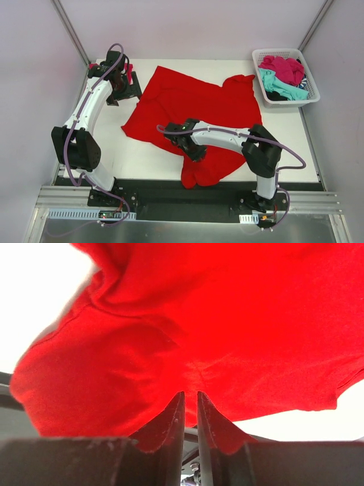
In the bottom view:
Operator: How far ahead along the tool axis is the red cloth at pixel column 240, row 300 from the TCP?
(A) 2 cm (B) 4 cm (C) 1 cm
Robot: B
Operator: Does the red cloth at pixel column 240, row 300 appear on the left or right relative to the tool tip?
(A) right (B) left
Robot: A
